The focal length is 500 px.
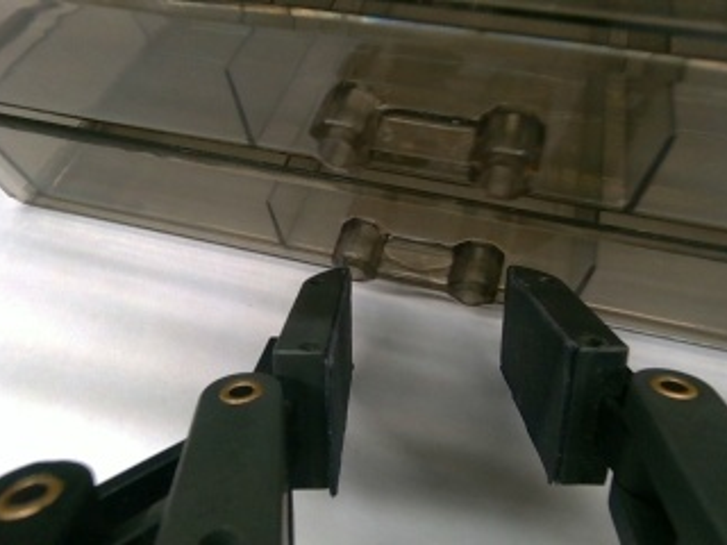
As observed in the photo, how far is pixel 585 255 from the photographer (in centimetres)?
9.5

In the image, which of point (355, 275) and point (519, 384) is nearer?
point (519, 384)

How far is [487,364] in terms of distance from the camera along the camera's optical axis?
0.364 ft

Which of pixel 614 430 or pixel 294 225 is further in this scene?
pixel 294 225

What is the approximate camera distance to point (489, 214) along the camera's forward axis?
9.3 cm

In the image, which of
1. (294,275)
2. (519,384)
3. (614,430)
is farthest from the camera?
(294,275)

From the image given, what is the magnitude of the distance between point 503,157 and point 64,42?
0.078 meters

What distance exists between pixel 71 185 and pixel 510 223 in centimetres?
11.0

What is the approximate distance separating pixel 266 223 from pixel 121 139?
35 millimetres

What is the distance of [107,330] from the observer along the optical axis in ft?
0.403

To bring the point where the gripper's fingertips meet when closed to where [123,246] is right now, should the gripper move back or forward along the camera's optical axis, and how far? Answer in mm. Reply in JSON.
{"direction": "forward", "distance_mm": 23}

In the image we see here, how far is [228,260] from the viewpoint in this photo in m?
0.130

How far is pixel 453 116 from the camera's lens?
76mm

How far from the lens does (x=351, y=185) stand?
98 millimetres

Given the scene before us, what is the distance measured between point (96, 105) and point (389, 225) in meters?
0.063

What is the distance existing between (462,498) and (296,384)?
52mm

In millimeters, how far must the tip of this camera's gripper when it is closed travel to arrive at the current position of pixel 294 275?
35

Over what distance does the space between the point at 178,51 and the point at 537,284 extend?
2.79 inches

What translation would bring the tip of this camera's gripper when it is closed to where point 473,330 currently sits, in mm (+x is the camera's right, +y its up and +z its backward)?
(12, -7, -4)

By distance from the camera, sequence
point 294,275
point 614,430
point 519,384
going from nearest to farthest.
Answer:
point 614,430
point 519,384
point 294,275

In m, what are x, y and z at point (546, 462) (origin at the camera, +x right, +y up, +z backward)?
(0.026, -0.027, -0.069)

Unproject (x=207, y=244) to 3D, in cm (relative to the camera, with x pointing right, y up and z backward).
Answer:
(-4.1, 0.8, -13.4)

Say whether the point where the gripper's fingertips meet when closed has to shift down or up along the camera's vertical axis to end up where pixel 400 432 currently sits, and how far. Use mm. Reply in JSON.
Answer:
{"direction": "down", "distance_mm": 28}

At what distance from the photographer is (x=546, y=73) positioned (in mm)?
66

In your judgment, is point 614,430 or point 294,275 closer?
point 614,430

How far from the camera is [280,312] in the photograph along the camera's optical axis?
12.2 cm

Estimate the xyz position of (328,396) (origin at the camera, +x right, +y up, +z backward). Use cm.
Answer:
(-0.5, -1.6, -6.6)
